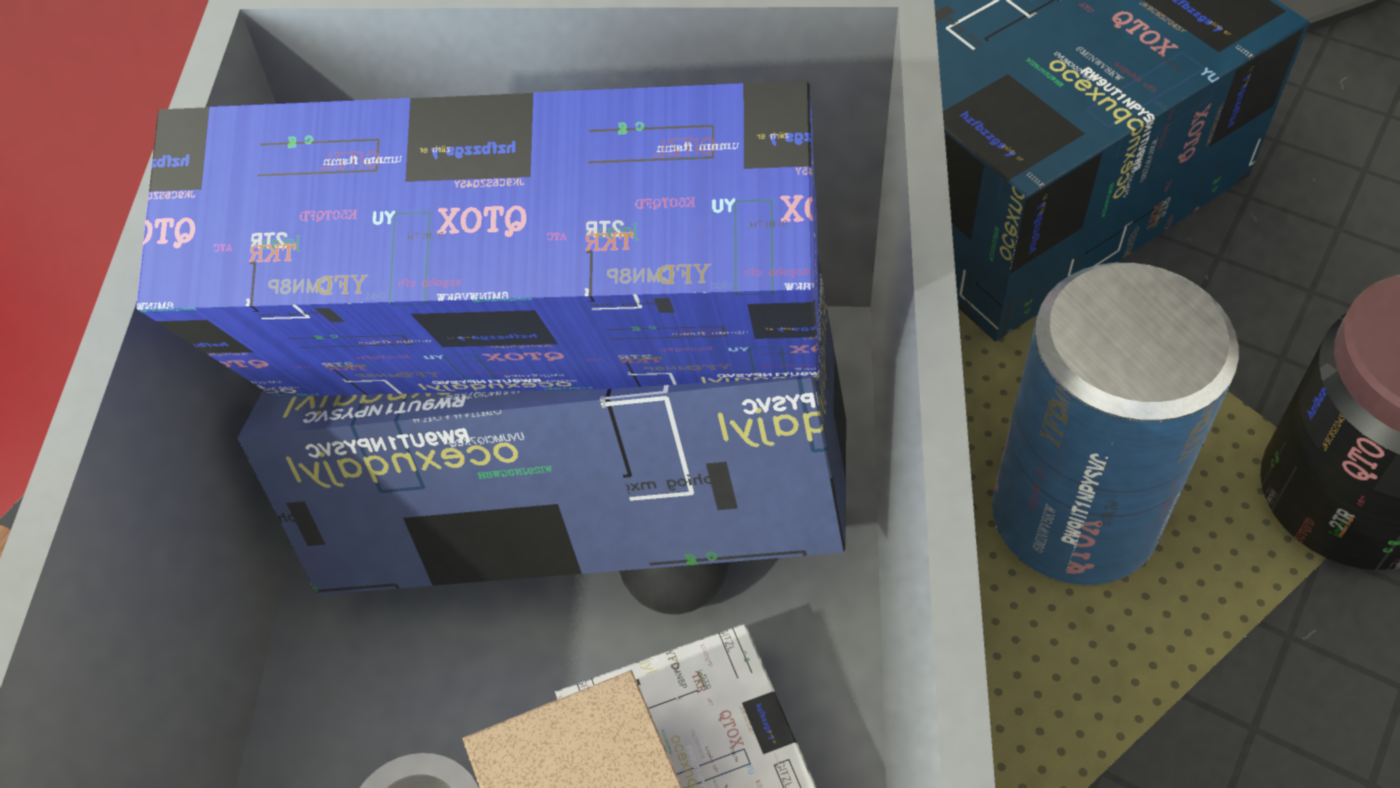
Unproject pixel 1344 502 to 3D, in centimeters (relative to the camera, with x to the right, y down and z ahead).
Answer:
(23.6, 4.0, 51.7)

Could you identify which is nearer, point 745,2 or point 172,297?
point 172,297

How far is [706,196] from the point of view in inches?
14.64

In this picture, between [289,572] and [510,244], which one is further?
[289,572]

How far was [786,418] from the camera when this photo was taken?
45.5 cm

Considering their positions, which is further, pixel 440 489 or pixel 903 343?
pixel 440 489

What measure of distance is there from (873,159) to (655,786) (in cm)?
25.8

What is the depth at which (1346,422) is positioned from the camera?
49.3cm

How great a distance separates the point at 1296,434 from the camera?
0.527 meters

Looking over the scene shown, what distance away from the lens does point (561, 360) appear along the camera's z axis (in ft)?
1.403

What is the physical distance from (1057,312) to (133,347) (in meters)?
0.295

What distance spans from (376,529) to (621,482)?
0.094 meters

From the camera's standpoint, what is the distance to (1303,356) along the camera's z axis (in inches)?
23.98

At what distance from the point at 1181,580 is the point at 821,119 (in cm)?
22.7

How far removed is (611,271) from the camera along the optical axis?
14.54 inches

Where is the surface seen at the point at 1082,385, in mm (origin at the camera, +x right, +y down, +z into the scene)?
(124, -3, 456)

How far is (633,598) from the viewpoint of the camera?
550mm
